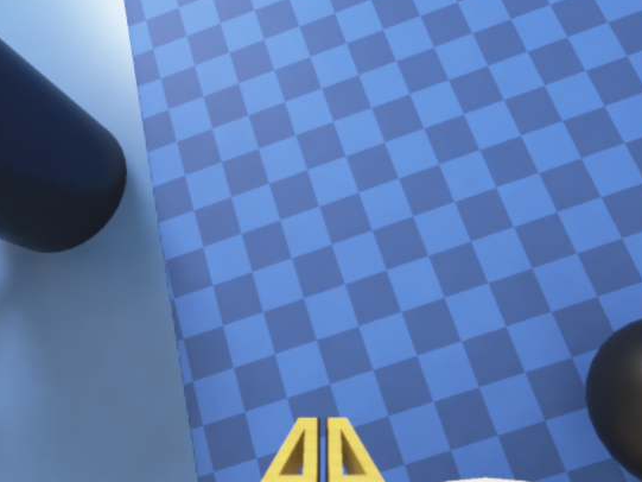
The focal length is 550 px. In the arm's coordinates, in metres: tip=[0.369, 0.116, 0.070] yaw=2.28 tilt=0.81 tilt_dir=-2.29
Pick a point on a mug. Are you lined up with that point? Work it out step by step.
Mug: pixel (14, 147)
Where the gripper would land if lowered vertically: (361, 412)
Gap right in the picture ≈ -0.113 m
Gap up in the picture ≈ 0.089 m
Picture right, in the arm's axes = (cos(yaw), sin(yaw)) = (cos(2.28), sin(2.28)) = (-0.651, 0.759)
Picture up, in the arm's axes = (-sin(yaw), cos(yaw)) = (-0.759, -0.651)
Move = gap right × picture right + gap up × picture up = -0.113 × (-0.651, 0.759) + 0.089 × (-0.759, -0.651) = (0.006, -0.144) m
Goal = tip + move = (0.369, 0.116) + (0.006, -0.144) = (0.375, -0.028) m
Length of the move = √(0.006² + (-0.144)²) = 0.144 m
Lined up (within 0.02 m)? 0.144 ≥ 0.02, so no
